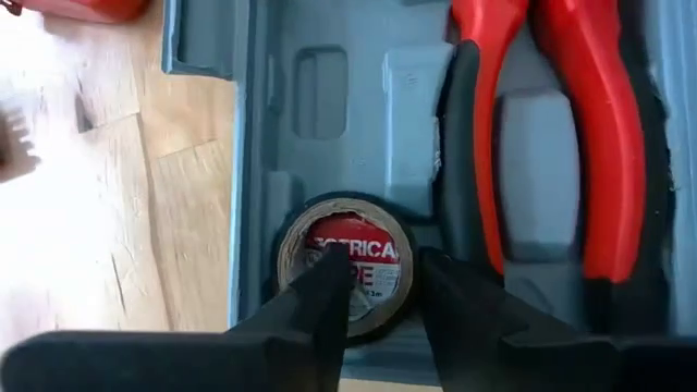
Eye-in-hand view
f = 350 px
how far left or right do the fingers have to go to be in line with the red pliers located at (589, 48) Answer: 48 millimetres right.
